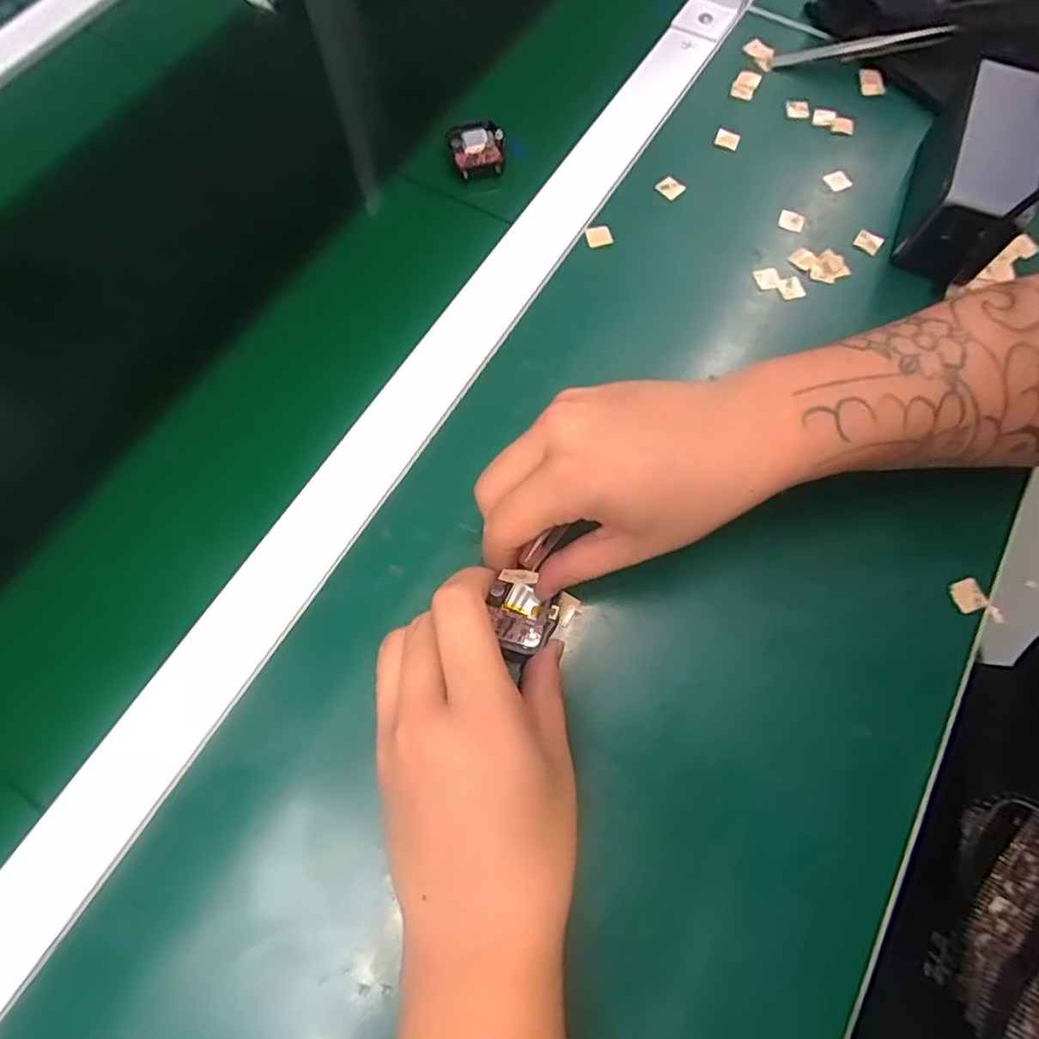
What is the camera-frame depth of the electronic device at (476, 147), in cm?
40.5
